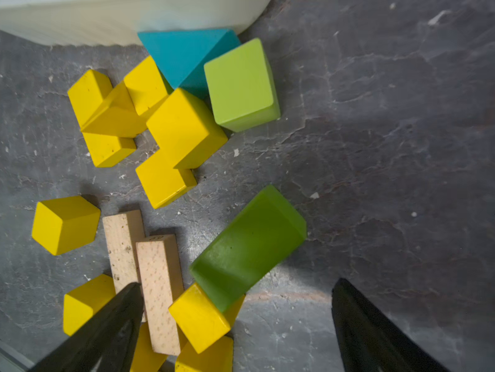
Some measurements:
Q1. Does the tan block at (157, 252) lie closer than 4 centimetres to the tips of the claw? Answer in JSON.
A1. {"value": false}

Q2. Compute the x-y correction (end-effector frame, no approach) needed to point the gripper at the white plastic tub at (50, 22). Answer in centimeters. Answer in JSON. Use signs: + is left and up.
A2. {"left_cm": 10.4, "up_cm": 10.9}

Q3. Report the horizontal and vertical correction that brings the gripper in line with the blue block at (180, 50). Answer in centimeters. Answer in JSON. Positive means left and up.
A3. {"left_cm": 2.9, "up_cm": 9.5}

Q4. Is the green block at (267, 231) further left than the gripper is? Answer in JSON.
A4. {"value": false}

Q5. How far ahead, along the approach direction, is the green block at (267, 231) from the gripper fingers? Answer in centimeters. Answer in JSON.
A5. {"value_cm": 1.7}

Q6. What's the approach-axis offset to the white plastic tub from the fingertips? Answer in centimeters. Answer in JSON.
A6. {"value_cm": 7.6}

